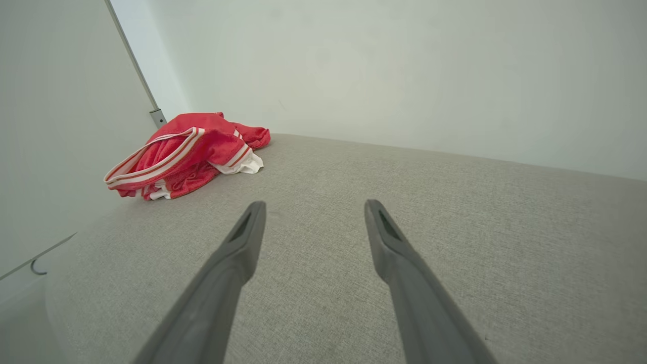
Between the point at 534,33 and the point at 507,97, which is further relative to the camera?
the point at 507,97

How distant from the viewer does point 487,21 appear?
417 millimetres

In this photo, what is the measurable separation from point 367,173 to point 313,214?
0.360 ft

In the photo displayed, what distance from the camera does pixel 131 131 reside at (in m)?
0.99

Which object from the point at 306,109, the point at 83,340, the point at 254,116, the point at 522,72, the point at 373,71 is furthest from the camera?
the point at 254,116

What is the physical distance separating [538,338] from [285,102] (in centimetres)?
77.8

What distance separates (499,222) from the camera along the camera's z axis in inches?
9.41

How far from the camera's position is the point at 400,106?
583mm

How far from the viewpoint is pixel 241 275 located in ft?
0.27

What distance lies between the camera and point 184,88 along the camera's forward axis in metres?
1.04

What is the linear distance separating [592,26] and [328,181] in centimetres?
47.2

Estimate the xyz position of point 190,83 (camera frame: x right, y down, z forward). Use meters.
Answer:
(-0.553, -0.485, 1.001)

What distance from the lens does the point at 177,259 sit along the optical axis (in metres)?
0.29

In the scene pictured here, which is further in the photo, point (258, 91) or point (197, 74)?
point (197, 74)

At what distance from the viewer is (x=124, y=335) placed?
0.752 ft

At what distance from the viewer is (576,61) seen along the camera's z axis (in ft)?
1.24

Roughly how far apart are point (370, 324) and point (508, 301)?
103 millimetres

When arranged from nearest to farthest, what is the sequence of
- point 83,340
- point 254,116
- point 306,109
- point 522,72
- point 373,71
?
1. point 83,340
2. point 522,72
3. point 373,71
4. point 306,109
5. point 254,116

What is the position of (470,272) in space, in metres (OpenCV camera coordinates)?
(0.121, 0.059, 0.201)

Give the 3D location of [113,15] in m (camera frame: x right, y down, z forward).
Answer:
(-0.776, -0.680, 0.854)

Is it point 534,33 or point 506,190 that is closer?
point 506,190

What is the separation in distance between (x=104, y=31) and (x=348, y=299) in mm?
1252

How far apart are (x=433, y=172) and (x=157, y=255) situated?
0.37 metres
